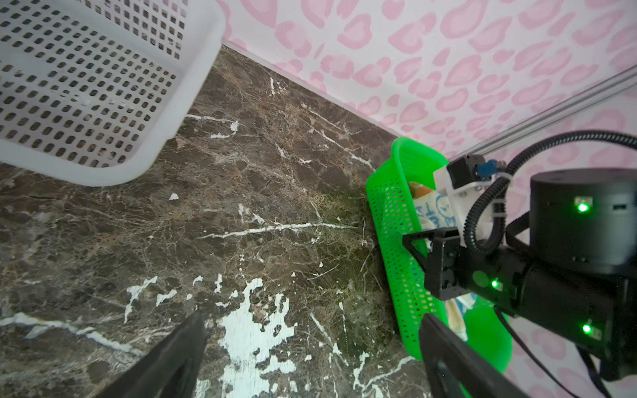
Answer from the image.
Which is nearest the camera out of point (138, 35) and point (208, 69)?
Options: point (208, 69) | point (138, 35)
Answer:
point (208, 69)
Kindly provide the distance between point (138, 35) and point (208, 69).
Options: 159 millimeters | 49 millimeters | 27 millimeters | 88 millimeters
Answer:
159 millimeters
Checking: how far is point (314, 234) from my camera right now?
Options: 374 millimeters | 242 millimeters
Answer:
374 millimeters
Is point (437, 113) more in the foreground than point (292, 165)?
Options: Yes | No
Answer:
No
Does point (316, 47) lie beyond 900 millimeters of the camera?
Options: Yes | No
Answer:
No
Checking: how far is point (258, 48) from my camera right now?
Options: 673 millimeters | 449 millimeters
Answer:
449 millimeters
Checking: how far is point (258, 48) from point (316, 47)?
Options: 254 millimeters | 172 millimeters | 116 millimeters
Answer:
116 millimeters
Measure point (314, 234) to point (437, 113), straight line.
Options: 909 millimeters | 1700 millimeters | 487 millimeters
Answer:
487 millimeters
